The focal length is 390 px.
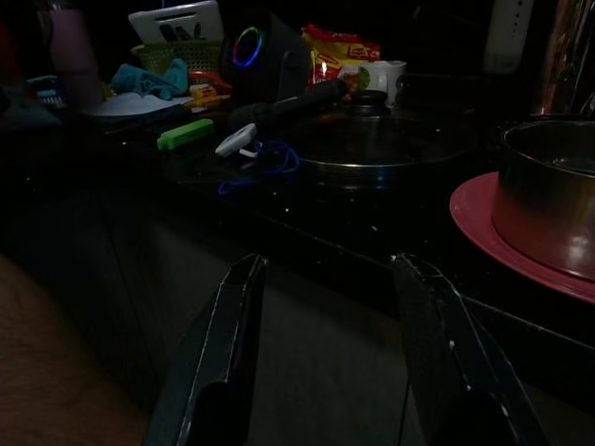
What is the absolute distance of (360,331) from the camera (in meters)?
0.339

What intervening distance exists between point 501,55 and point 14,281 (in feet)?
1.737

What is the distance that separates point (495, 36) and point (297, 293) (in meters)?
0.396

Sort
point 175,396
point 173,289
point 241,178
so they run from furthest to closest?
1. point 173,289
2. point 241,178
3. point 175,396

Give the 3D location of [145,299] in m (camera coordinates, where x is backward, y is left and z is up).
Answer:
(-0.701, 0.276, -0.139)

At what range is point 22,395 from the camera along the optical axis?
0.165m

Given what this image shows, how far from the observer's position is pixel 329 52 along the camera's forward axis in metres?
0.698

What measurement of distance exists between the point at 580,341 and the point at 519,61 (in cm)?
37.1

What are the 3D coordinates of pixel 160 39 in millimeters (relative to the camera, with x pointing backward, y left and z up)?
(-847, 301, 404)

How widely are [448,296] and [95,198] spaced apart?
0.641m

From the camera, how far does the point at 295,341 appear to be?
1.380ft

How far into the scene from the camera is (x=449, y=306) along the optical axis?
0.260 ft

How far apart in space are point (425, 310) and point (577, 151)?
294 millimetres

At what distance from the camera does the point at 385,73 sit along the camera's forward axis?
0.637 metres

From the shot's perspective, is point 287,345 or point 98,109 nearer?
point 287,345

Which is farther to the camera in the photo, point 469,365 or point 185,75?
point 185,75

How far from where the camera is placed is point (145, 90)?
0.769 meters

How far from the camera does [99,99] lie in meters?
0.834

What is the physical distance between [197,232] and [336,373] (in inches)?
9.24

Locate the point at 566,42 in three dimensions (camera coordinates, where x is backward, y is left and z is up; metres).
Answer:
(-0.400, -0.282, 0.190)

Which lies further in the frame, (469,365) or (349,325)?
(349,325)

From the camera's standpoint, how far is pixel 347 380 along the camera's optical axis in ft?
1.252

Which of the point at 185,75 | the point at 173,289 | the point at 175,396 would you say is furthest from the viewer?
the point at 185,75
